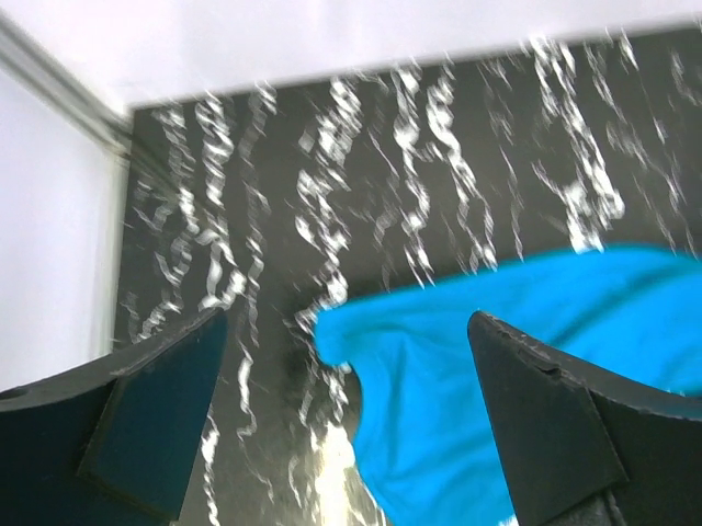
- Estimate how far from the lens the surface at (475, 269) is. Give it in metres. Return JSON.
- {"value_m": 0.423}
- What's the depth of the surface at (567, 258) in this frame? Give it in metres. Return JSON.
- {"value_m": 0.409}
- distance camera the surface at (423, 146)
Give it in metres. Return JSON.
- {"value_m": 0.468}
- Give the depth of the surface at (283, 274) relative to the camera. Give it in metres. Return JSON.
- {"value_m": 0.446}
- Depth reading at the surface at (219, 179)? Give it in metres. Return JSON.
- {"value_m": 0.487}
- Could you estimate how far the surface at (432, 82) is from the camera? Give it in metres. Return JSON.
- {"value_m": 0.489}
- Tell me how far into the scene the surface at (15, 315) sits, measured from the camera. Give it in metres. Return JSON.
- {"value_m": 0.385}
